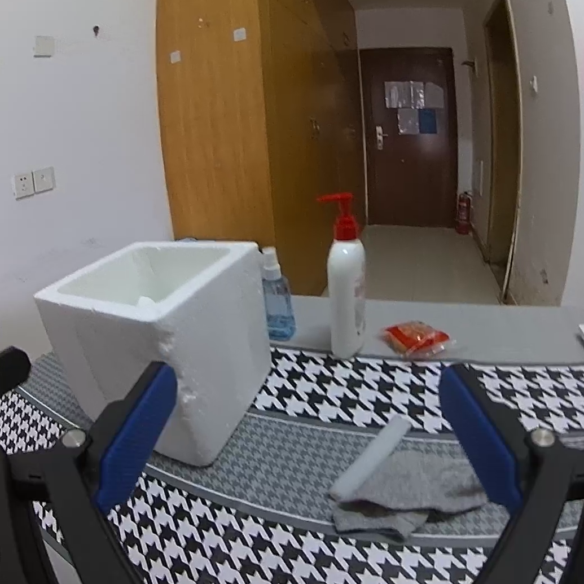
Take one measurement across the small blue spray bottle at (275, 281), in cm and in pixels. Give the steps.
Physical size ≈ 13.2 cm
Edge pixels: (271, 247), (283, 340)
Apparent size = √((283 - 271)² + (340 - 247)²) = 94 px
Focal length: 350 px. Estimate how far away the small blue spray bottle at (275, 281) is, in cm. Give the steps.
Distance = focal length × physical size / apparent size = 350 × 13.2 / 94 = 49.1 cm
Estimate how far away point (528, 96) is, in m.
1.386
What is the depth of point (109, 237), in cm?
130.3
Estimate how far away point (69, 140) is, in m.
1.036
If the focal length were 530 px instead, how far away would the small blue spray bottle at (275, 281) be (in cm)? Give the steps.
Distance = focal length × physical size / apparent size = 530 × 13.2 / 94 = 74.4 cm
